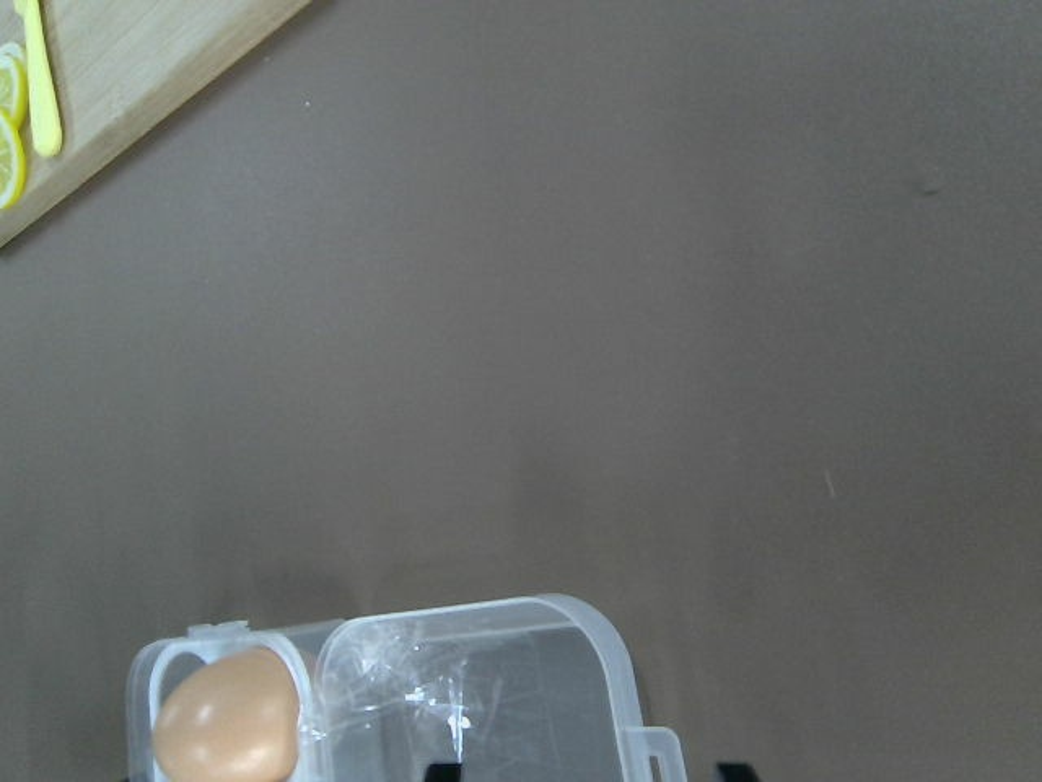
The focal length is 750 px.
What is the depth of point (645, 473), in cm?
21.6
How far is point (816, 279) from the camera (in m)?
0.193
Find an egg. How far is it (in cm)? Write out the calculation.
Pixel: (225, 725)
Endpoints: (158, 715), (298, 715)
Size in pixels = 298 − 158 = 140 px
Physical size ≈ 4.3 cm
Depth = focal length × physical size ÷ size in pixels = 750 × 4.3 ÷ 140 = 23.0 cm
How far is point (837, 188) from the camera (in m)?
0.191
